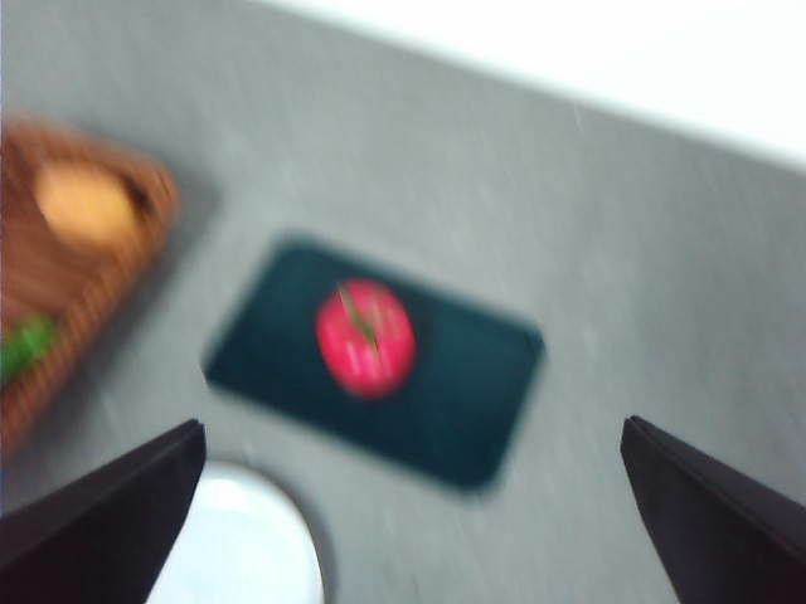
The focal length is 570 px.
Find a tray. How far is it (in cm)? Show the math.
Position in the image: (466, 409)
Opposite edges: (245, 302), (518, 418)
Span in the image = sqrt((518 - 245)^2 + (418 - 302)^2) = 297 px
Real span: about 25.9 cm
Depth = focal length * real span / span in the image = 570 * 25.9 / 297 = 49.7 cm
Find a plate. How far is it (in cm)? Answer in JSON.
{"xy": [246, 554], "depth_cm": 43.1}
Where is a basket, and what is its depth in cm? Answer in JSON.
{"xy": [76, 264], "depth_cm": 50.9}
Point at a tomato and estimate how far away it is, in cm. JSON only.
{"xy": [365, 337], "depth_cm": 43.2}
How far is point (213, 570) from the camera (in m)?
0.43
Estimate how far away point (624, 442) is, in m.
0.12
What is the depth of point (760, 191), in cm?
57.8
